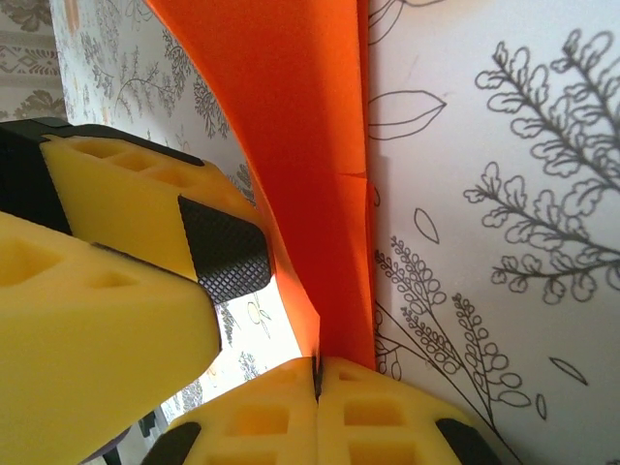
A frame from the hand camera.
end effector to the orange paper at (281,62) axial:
1.4 centimeters
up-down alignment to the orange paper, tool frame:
Up 7.1 centimeters
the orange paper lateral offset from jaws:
Left 0.7 centimeters
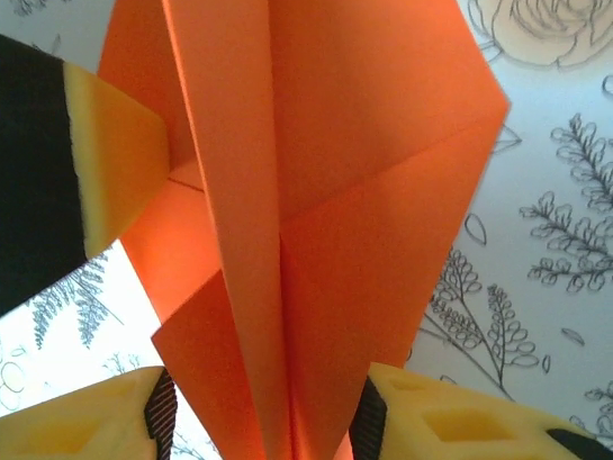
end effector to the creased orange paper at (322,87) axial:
3.2 centimeters
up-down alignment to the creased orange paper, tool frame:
Up 5.6 centimeters
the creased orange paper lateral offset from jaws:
Right 1.4 centimeters
